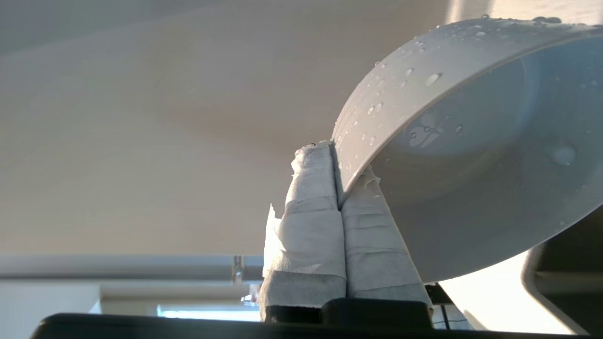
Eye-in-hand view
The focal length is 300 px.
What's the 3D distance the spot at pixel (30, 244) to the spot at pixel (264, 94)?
Approximately 40.8 centimeters
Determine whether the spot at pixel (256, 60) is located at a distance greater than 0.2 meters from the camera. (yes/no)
Yes
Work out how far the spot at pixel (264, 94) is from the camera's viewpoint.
Approximately 41.4 centimeters
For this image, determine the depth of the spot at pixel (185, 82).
Approximately 39.5 centimeters
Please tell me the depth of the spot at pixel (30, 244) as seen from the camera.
Approximately 44.5 centimeters
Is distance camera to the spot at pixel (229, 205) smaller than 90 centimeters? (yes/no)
Yes
